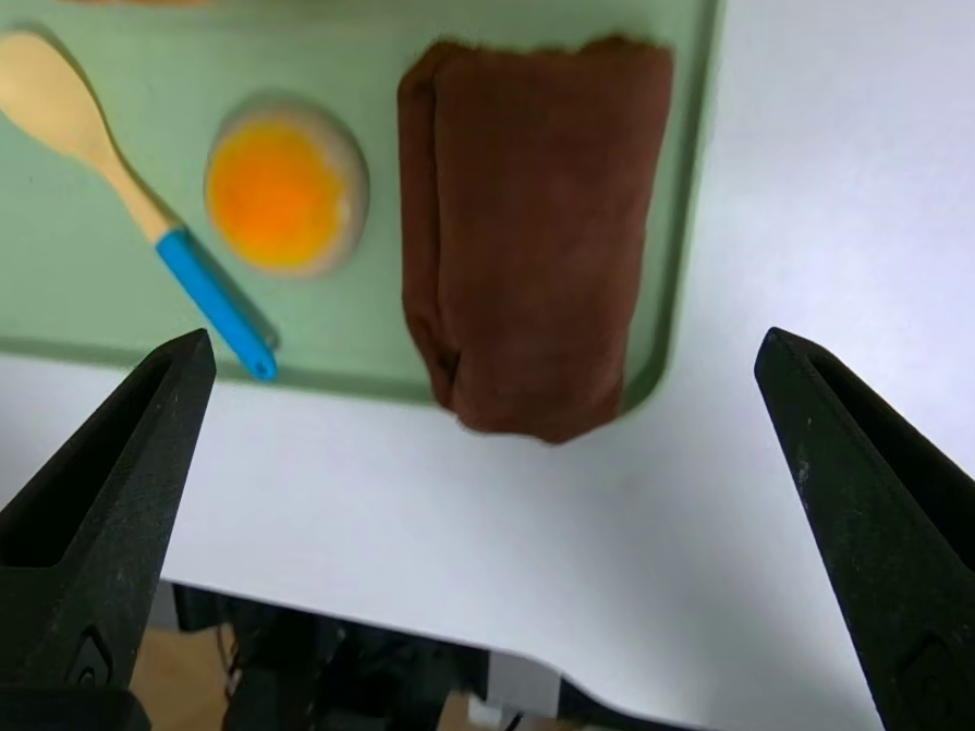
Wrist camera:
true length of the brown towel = 5 inches.
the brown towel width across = 3 inches.
